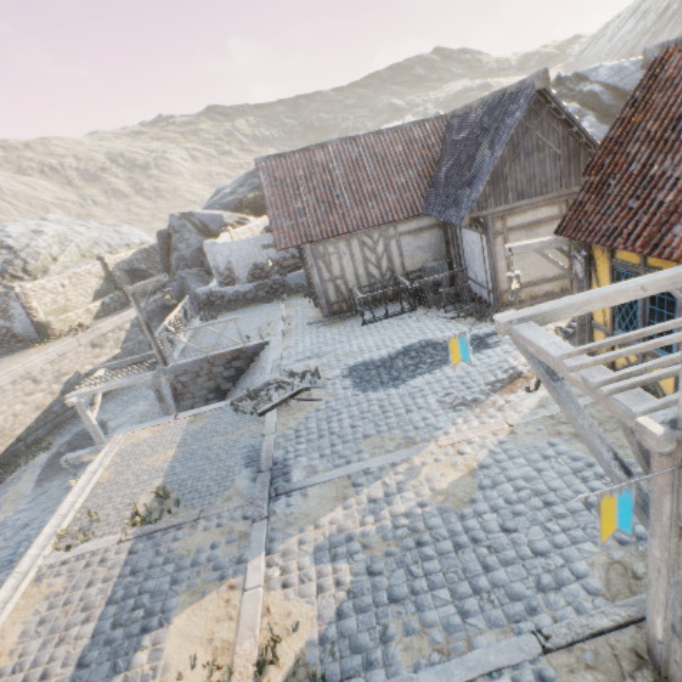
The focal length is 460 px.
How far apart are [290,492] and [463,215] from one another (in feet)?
28.3

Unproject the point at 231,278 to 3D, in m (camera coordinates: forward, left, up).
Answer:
(23.78, 5.32, 3.03)

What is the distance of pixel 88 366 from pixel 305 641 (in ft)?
79.4

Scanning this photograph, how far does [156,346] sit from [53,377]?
10514 millimetres

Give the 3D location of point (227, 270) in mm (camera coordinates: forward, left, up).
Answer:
(23649, 5493, 3433)

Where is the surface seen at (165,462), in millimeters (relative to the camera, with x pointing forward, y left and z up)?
(10832, 3956, -2803)

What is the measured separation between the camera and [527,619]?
4.93 m

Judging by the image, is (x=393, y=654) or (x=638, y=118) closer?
(x=393, y=654)

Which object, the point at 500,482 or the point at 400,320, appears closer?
the point at 500,482

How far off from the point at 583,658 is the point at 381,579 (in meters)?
2.59

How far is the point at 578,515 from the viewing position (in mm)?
6064

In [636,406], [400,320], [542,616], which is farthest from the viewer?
[400,320]

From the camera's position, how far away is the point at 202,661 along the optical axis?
573 centimetres

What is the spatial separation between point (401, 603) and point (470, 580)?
0.93 meters

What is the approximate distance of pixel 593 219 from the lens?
26.7 feet

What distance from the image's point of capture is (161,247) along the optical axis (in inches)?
1365

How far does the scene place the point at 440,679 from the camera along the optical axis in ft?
15.2

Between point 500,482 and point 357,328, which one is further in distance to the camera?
point 357,328

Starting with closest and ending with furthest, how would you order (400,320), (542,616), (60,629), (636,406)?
(636,406), (542,616), (60,629), (400,320)

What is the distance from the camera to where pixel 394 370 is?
39.6 ft

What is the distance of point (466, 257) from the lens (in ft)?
51.4

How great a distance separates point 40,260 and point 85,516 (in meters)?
30.2

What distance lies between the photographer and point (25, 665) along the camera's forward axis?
6504 millimetres
